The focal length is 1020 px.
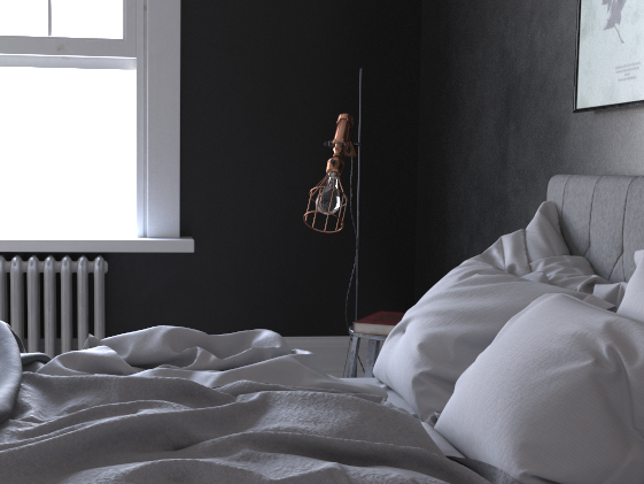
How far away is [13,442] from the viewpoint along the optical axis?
2241 millimetres

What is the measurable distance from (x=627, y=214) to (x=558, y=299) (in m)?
0.59

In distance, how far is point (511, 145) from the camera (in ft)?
14.7

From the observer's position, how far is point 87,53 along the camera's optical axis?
218 inches

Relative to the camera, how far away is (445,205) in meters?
5.44

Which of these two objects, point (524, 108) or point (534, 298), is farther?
point (524, 108)

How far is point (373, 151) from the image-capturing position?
596 centimetres

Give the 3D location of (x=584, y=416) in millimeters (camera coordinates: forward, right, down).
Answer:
(2154, 552, 368)

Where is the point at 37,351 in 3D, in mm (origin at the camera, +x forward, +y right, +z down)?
(5375, -1522, 583)

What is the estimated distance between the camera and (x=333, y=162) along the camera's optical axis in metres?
4.47

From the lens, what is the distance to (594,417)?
215 centimetres

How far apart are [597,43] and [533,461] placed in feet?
6.10

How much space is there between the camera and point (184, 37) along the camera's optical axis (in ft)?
18.8

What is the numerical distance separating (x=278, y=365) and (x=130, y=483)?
901mm

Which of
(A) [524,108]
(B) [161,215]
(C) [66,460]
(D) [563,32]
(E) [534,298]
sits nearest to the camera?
(C) [66,460]

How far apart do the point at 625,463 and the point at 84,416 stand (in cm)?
125

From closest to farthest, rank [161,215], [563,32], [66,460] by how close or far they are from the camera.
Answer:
1. [66,460]
2. [563,32]
3. [161,215]

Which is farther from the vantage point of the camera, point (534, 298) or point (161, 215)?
point (161, 215)

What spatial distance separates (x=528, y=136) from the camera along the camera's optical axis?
4.28 m

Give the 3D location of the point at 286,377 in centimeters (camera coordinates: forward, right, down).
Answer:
(281, -10, 38)

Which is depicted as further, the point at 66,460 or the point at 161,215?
the point at 161,215

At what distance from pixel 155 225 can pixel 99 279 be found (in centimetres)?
48

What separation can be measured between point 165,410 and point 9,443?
395 mm
